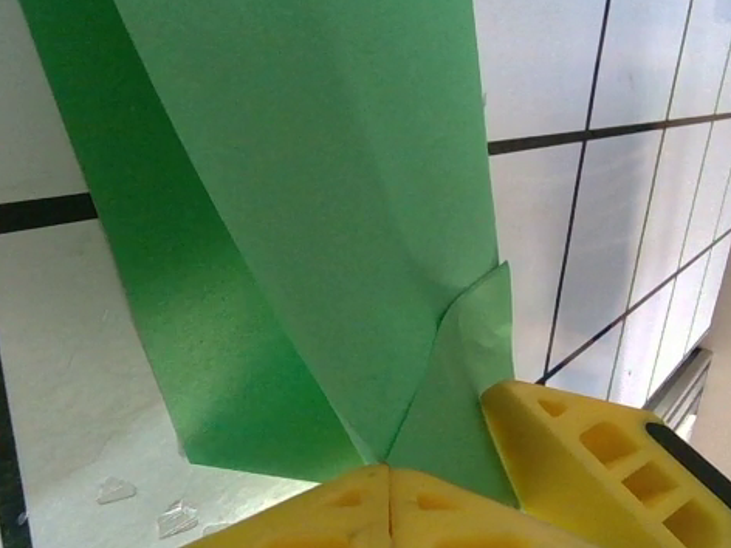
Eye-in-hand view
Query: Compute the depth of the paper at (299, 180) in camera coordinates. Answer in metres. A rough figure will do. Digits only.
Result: 0.11
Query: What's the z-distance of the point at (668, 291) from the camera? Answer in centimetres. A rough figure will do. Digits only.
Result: 40
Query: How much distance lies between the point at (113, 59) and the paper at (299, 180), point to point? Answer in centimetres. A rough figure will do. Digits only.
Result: 4
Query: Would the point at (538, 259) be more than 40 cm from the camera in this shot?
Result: no
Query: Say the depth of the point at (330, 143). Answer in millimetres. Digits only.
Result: 118
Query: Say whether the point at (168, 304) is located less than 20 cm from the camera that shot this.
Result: yes
